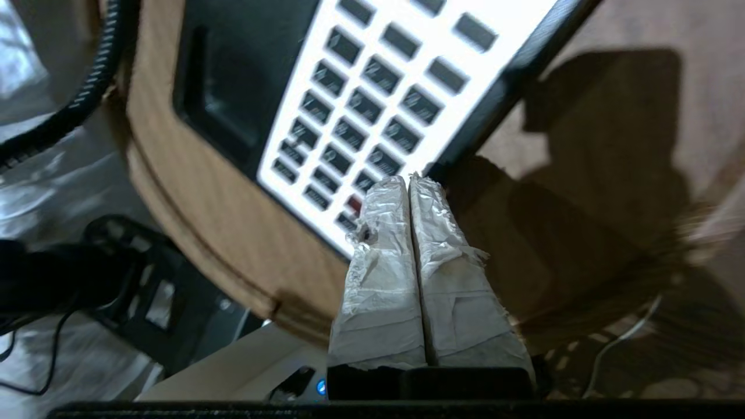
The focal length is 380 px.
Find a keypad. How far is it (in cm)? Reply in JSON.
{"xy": [327, 77], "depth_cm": 15.5}
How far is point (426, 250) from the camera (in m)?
0.088
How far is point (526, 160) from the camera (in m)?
0.171
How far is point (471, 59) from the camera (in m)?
0.126
